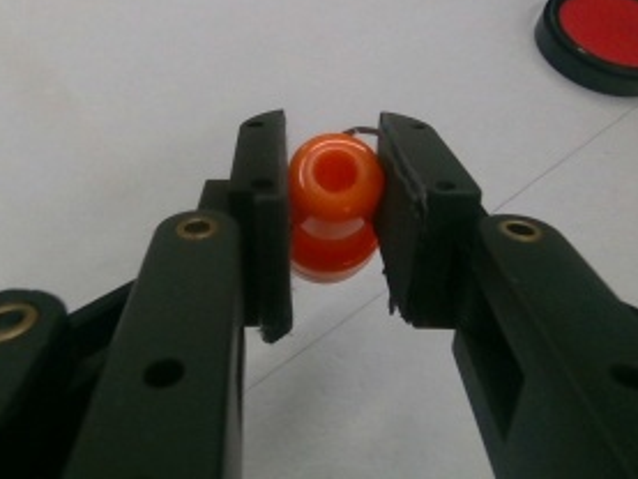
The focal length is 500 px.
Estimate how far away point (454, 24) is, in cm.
25.3
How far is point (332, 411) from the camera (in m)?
0.154
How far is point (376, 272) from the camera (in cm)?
18.0
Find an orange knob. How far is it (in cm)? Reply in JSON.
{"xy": [335, 178], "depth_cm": 10.6}
